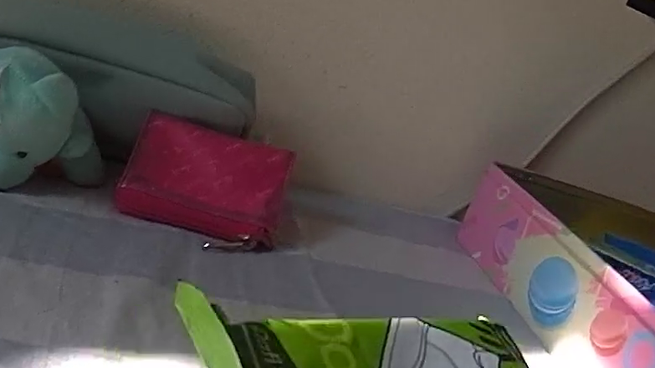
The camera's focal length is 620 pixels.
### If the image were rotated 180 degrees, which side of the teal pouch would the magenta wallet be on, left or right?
left

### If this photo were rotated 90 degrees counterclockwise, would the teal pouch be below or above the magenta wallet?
below

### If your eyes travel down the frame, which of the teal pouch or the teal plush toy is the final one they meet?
the teal plush toy

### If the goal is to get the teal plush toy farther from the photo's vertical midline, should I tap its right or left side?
right

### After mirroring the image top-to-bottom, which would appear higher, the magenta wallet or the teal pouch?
the magenta wallet

